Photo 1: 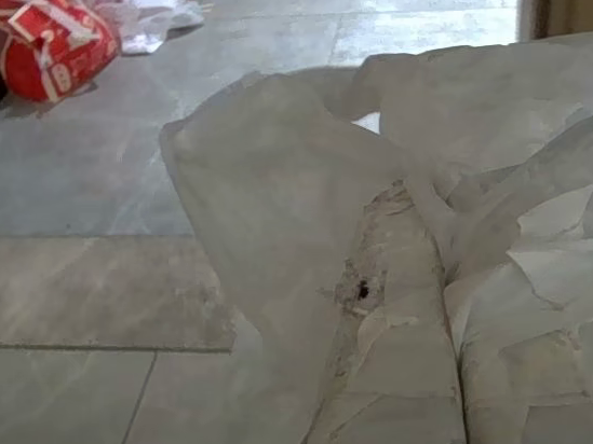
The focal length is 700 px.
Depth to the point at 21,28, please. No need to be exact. I'd estimate 1.5 m.
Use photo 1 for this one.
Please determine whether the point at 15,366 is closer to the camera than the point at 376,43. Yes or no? Yes.
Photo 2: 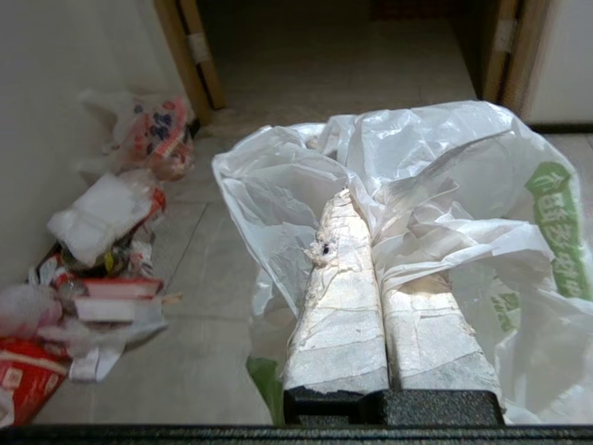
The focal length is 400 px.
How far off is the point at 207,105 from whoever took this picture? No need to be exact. About 1.6 m from the camera.
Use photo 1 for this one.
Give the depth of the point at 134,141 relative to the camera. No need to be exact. Roughly 1.5 m from the viewpoint.
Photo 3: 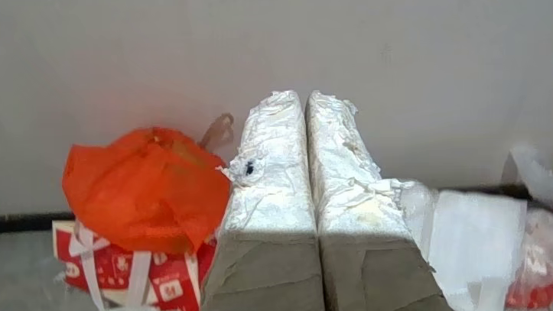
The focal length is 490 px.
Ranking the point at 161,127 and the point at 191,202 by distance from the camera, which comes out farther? The point at 161,127 is the farther one.
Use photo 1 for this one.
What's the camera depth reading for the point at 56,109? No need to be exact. Somewhere near 1.6 m.
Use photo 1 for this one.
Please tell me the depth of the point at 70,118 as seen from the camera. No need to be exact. Maybe 1.6 m.
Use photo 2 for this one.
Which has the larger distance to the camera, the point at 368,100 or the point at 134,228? I think the point at 368,100.
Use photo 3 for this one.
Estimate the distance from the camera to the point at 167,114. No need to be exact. Depth: 0.8 m.
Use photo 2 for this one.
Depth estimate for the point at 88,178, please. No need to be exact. Its depth is about 1.3 m.
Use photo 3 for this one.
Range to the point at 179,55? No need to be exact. I'd estimate 0.7 m.
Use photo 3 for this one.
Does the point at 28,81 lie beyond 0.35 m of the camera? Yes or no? Yes.
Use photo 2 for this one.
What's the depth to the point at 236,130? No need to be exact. Looks like 1.6 m.
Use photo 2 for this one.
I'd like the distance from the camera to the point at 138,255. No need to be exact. Roughly 1.1 m.
